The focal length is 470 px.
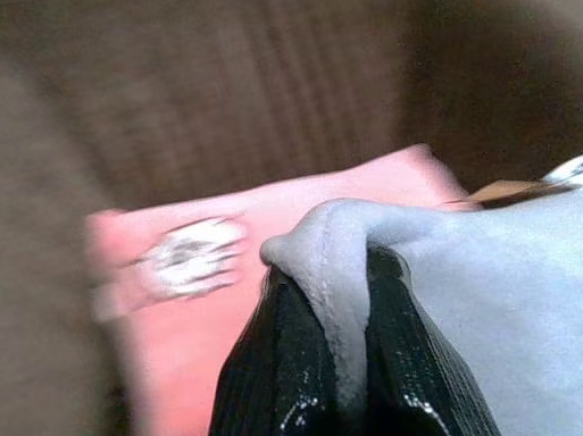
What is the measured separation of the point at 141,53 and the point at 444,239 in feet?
1.38

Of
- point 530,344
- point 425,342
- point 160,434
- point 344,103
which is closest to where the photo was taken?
point 425,342

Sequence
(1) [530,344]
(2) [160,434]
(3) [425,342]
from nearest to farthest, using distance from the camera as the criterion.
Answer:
(3) [425,342], (1) [530,344], (2) [160,434]

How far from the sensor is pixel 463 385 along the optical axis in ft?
0.20

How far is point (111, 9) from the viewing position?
0.44 meters

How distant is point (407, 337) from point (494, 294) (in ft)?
0.15

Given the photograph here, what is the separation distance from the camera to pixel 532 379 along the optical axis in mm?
90

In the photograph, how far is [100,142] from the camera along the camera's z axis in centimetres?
43.2

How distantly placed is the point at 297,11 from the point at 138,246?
1.000 ft

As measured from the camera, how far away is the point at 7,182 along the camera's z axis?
0.37m

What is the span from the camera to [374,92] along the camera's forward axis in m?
0.56

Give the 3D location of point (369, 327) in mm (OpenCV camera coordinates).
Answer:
(11, 15, 64)

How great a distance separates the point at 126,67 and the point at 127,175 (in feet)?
0.34

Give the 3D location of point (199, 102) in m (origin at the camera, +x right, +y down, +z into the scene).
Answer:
(-0.095, -0.119, 0.482)

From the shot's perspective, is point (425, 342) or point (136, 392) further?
point (136, 392)

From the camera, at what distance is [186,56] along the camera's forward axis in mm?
471

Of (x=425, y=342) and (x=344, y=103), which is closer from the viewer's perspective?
(x=425, y=342)

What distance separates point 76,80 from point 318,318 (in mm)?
427

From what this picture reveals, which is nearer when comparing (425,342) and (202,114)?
(425,342)

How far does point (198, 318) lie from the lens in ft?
1.23

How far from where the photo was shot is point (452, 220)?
111 mm

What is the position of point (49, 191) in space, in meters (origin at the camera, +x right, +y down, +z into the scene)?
(-0.205, -0.022, 0.393)

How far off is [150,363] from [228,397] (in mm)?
346
